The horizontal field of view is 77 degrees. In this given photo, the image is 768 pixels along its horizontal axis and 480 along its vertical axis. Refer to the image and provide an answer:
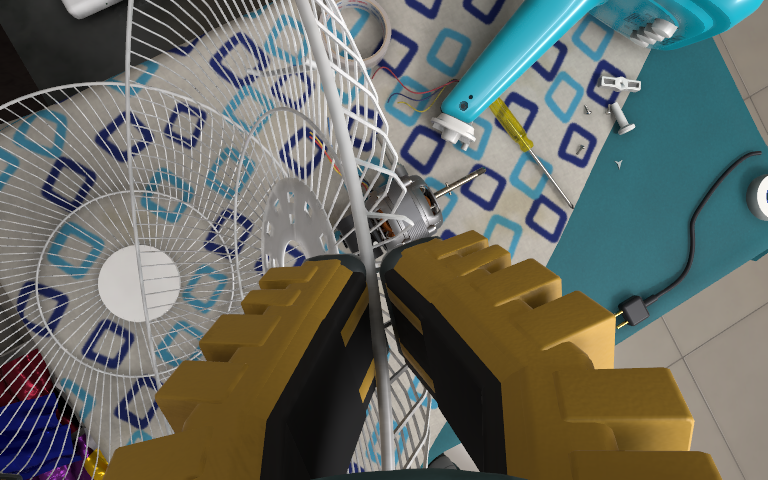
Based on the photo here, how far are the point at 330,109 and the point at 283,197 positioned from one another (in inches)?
8.88

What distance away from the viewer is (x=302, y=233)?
317 millimetres

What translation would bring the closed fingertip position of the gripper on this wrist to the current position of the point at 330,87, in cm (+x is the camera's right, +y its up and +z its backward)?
(-1.4, 5.8, -0.3)

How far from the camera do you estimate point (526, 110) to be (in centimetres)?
64.5

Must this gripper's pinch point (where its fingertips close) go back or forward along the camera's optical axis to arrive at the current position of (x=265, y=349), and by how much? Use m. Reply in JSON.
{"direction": "back", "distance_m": 0.027}

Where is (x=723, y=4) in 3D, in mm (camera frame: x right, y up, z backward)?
(341, 237, -484)

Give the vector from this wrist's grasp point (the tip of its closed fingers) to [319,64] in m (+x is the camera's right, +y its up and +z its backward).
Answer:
(-0.017, 0.064, -0.004)

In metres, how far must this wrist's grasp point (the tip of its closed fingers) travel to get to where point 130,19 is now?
0.355

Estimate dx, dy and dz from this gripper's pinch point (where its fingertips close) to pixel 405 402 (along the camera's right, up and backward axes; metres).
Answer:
(0.027, -0.190, -0.505)

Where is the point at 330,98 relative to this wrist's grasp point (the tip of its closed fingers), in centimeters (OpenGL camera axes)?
(-1.4, 5.5, -0.2)

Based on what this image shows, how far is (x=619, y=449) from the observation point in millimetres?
65

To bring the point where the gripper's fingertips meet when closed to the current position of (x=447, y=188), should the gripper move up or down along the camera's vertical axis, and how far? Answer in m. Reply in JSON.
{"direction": "up", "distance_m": 0.082}

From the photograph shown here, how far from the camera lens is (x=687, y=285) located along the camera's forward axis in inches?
26.59

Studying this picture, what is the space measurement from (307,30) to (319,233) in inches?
7.11

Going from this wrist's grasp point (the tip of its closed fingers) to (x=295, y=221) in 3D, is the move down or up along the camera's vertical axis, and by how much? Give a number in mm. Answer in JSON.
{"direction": "up", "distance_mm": 32}

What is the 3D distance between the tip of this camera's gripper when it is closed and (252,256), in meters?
0.507

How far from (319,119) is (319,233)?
7.0cm

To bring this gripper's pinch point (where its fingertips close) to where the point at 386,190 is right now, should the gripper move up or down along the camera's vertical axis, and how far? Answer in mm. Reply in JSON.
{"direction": "up", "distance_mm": 41}

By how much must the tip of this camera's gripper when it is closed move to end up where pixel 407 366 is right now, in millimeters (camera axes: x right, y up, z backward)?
(6, -14, -12)

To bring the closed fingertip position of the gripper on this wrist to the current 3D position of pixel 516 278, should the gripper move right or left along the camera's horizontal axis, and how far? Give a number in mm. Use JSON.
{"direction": "right", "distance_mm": 25}
